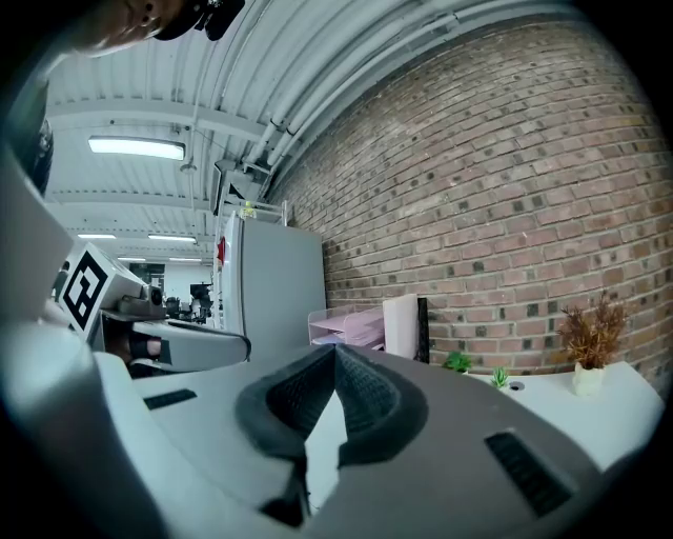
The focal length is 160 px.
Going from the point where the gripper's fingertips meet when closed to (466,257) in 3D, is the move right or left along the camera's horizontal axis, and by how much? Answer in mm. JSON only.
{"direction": "right", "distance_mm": 484}

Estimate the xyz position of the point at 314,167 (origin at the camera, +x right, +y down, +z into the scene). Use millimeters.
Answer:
(-183, -858, 1255)

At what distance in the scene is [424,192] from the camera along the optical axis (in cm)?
60.3

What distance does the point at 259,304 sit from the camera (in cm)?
69.2

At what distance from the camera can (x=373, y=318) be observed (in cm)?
61.8

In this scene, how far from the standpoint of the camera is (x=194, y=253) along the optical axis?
3.531 metres

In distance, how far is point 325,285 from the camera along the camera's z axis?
1.088 m

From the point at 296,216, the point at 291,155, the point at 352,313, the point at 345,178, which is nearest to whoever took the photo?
the point at 352,313

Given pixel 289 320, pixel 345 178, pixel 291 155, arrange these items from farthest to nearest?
pixel 291 155
pixel 345 178
pixel 289 320

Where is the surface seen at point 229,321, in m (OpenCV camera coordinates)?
(-0.522, 0.273, 0.676)

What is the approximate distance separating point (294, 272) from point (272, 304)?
212 millimetres

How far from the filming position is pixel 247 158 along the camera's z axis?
1.514 metres

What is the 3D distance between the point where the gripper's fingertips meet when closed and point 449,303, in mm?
617

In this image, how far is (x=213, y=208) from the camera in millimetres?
2252

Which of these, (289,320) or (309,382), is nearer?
(309,382)

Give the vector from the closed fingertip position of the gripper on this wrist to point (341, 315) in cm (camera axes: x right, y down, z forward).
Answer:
(3.5, 20.4, 70.5)

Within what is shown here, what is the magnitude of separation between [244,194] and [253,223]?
5.803ft

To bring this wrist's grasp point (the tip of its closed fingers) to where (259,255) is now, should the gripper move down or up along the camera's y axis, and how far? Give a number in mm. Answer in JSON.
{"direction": "up", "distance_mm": 106}

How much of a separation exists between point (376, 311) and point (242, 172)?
6.889 ft

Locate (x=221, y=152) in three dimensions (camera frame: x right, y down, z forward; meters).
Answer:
(-1.472, -1.467, 1.516)

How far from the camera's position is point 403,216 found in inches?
26.85

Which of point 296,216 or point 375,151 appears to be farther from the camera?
point 296,216

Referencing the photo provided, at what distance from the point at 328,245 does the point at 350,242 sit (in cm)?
20.3

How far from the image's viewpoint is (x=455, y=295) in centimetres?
51.1

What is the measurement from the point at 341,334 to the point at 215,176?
93.06 inches

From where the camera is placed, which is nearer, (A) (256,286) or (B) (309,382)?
(B) (309,382)

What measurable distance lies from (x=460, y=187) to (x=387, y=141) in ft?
1.619
